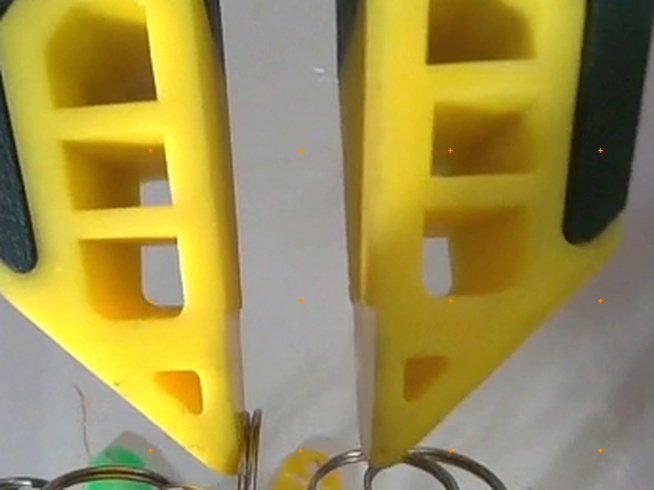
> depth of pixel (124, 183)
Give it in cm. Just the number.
9.1
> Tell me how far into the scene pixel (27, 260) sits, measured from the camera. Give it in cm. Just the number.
7.9
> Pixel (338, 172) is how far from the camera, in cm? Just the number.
32.3
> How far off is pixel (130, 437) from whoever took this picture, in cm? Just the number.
26.1
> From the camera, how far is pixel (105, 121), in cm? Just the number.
7.6
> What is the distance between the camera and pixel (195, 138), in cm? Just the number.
7.7
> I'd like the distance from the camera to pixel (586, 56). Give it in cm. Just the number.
7.9
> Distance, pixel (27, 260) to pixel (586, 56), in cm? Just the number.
6.2
